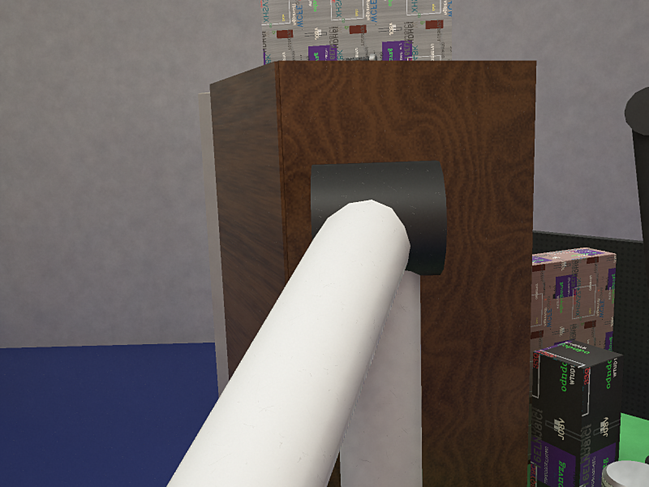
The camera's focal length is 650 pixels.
Tell me which of the surface at x=410, y=76 and the surface at x=625, y=432 is more distant from the lens.
The surface at x=625, y=432.

How far away from the viewer does the surface at x=436, y=443 sit?
About 70.5 centimeters.

What's the camera's distance to the surface at x=290, y=398?
About 30.6 centimeters.

Along the viewing direction, how far away is the surface at x=507, y=427?
About 73.7 centimeters.

